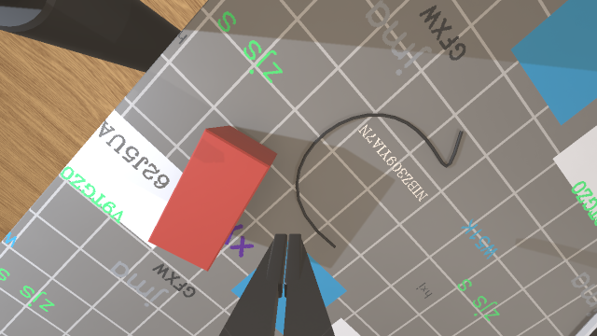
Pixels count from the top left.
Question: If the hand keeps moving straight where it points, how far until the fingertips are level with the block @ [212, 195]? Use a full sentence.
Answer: The forward offset of the block @ [212, 195] from the gripper's fingertips along the approach axis is 4.6 centimetres.

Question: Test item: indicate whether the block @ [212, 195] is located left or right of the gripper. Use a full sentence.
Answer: To line up with the block @ [212, 195], the gripper must shift left.

